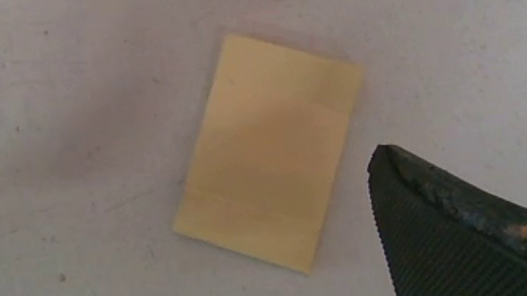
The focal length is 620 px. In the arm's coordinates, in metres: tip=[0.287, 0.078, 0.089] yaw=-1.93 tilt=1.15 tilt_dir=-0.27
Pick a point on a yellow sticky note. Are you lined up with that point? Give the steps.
Yellow sticky note: at (255, 200)
Spot straight below the gripper: (217, 187)
Offset right in the image ≈ 0.013 m
Offset up in the image ≈ -0.005 m
Image right, in the arm's axes = (cos(yaw), sin(yaw)) = (cos(-1.93), sin(-1.93)) = (-0.352, -0.936)
Image up, in the arm's axes = (-sin(yaw), cos(yaw)) = (0.936, -0.352)
Move = offset right × image right + offset up × image up = 0.013 × (-0.352, -0.936) + (-0.005) × (0.936, -0.352) = (-0.009, -0.010) m
Goal = tip + move = (0.287, 0.078) + (-0.009, -0.010) = (0.278, 0.068) m
Distance to move = √((-0.009)² + (-0.010)²) = 0.013 m
Lined up (within 0.02 m)? 0.013 < 0.02, so yes
